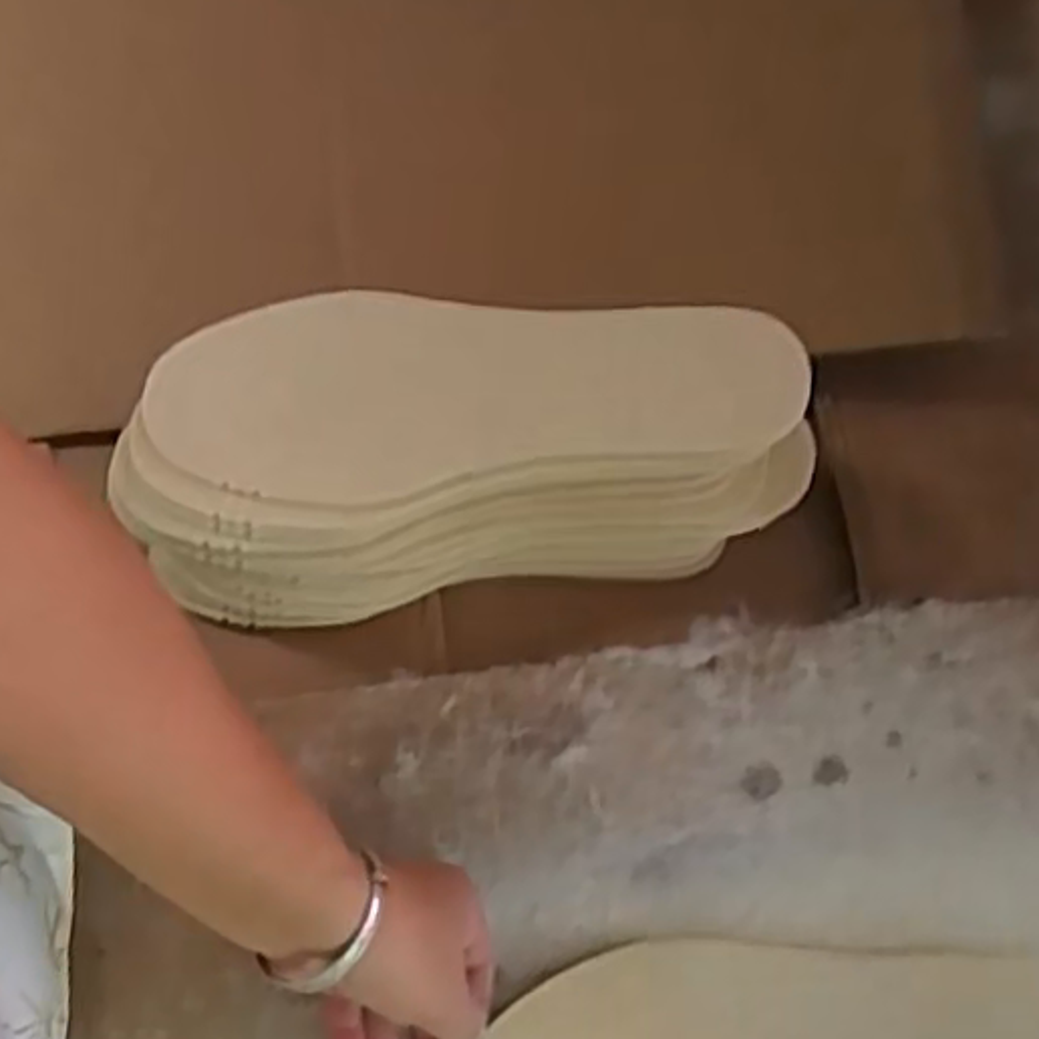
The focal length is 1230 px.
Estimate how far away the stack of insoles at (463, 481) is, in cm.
54.5
